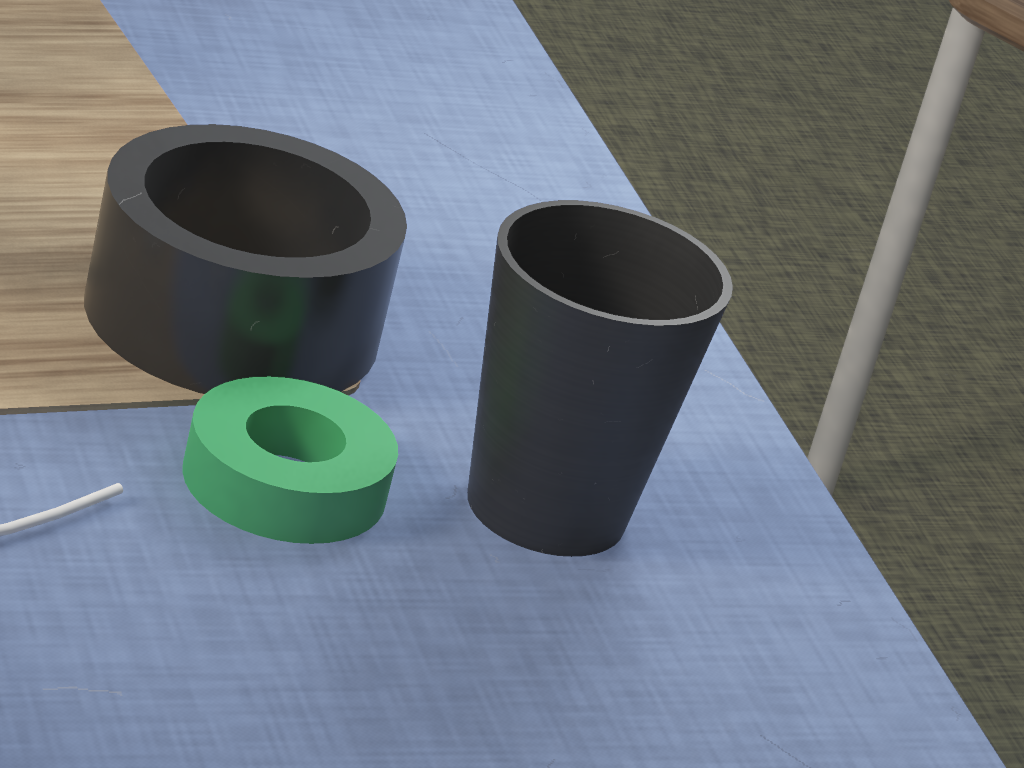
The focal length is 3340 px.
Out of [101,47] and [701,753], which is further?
[101,47]

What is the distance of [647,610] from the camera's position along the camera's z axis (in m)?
1.038

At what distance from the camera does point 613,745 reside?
0.973 m

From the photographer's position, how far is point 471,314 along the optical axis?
1172 mm

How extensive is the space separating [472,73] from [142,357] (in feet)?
0.982

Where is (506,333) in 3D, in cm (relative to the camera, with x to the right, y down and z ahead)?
(-0.2, -1.5, 102.0)

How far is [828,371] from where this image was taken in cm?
285.2

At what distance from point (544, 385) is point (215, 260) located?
120mm

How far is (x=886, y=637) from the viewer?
105.5cm

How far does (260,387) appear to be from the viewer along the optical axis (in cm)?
106.1

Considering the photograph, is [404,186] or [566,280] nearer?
[566,280]

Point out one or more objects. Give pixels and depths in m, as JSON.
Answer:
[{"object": "cup", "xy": [585, 368], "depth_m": 1.007}]

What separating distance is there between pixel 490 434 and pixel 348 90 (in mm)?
296

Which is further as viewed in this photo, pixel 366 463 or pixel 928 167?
pixel 928 167

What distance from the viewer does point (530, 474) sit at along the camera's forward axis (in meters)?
1.036

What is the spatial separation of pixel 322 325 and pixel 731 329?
1816 millimetres

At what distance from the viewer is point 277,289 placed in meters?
1.063

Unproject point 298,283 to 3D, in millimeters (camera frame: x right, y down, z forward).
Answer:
(-68, -32, 1064)
